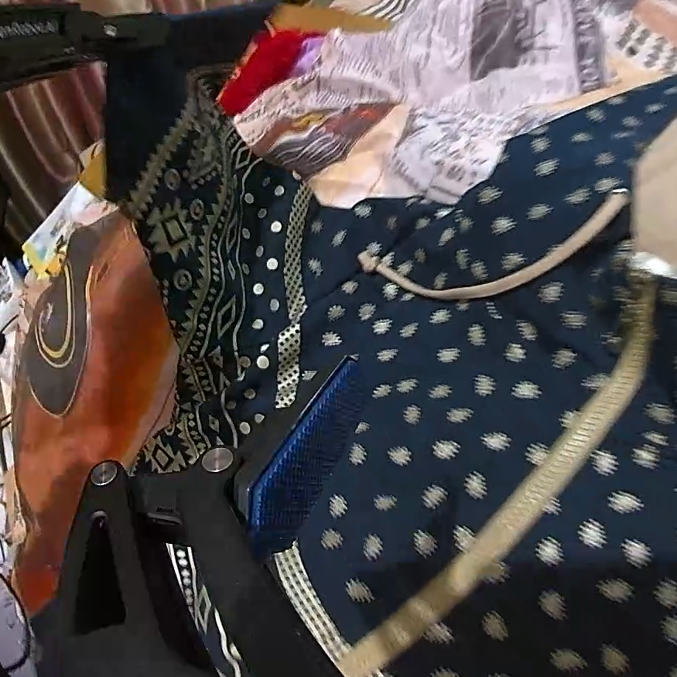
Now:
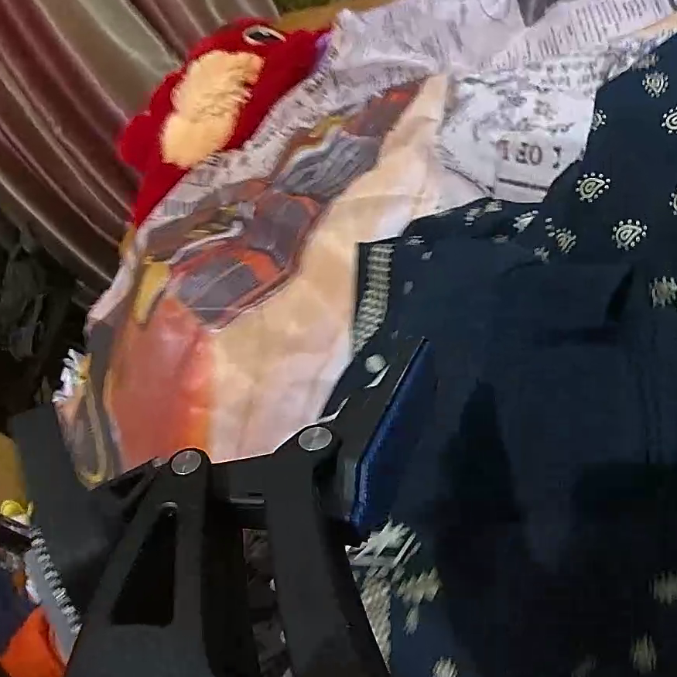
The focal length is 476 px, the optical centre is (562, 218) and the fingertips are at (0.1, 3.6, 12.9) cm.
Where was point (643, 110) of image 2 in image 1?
[526, 159]
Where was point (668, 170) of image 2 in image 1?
[533, 195]
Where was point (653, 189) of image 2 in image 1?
[521, 203]
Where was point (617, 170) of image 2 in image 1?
[505, 189]
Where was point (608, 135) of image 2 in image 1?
[505, 169]
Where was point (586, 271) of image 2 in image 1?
[472, 242]
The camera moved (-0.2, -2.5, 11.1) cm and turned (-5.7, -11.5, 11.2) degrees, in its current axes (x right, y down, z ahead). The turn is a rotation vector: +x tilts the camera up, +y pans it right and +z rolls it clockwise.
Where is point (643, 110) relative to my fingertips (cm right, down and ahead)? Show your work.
Same point in image 1: (526, 159)
Lens distortion: small
With the camera's turn undone = (526, 159) rotated by (5.7, 11.5, -11.2) degrees = (606, 109)
Shift in x = 606 - 643 = -37 px
Pixels from centre = 606 - 562 = 44 px
Depth = (focal length * move right - pixels from centre * move ahead) / shift = (476 * (-0.2) - 44 * 11.1) / (-37) = (-95.2 - 488.4) / (-37) = -583.6 / (-37) = 15.8 cm
Right of the camera ≈ 2.8 cm
Down from the camera ≈ -3.7 cm
From the fingertips = (right, down, depth) - fingertips = (2.8, -3.7, 15.8) - (0.1, 3.6, 12.9) = (2.7, -7.3, 2.9) cm
Between the fingers? no
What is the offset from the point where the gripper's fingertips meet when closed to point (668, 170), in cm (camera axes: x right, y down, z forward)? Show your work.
Same point in image 1: (533, 195)
Lens distortion: small
With the camera's turn undone = (533, 195) rotated by (5.7, 11.5, -11.2) degrees = (620, 144)
Shift in x = 620 - 668 = -48 px
Pixels from centre = 620 - 562 = 58 px
Depth = (focal length * move right - pixels from centre * move ahead) / shift = (476 * (-0.2) - 58 * 11.1) / (-48) = (-95.2 - 643.8) / (-48) = -739 / (-48) = 15.4 cm
Right of the camera = (x - centre x) * depth / focal length = (668 - 562) * 15.4 / 476 = 3.4 cm
Down from the camera = (y - centre y) * depth / focal length = (170 - 218) * 15.4 / 476 = -1.6 cm
From the fingertips = (right, down, depth) - fingertips = (3.4, -1.6, 15.4) - (0.1, 3.6, 12.9) = (3.3, -5.2, 2.5) cm
Between the fingers? no
